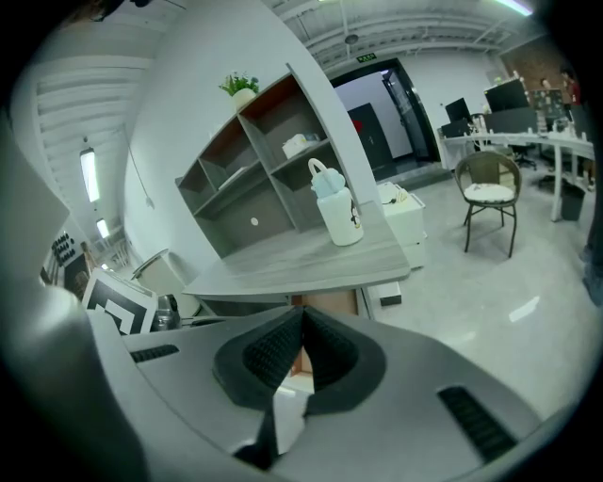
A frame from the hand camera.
Ranking the spot at pixel 269,353 and the spot at pixel 375,283 by depth, the farther comes out as the spot at pixel 375,283.
Judging by eye, the spot at pixel 369,179 is 510 mm from the camera.
From the camera, the spot at pixel 417,281 is more distant than the spot at pixel 375,213 by 405 mm.
When the spot at pixel 429,179 and the spot at pixel 200,189 are compared by distance to the camera, the closer is the spot at pixel 200,189.
Going straight from the spot at pixel 369,179 to the spot at pixel 375,283 covers 458 mm.
